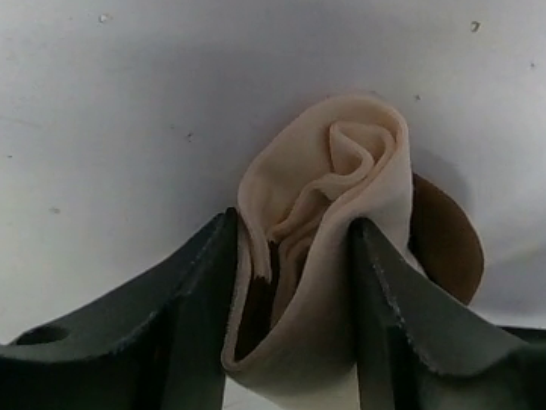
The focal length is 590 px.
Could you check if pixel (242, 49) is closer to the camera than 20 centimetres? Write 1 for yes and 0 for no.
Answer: 1
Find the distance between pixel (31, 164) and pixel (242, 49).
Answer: Approx. 5.4 centimetres.
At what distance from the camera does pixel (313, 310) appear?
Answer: Approx. 13.2 centimetres.
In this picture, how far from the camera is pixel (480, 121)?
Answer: Approx. 16.4 centimetres.
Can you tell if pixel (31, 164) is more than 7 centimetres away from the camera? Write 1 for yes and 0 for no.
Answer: 1
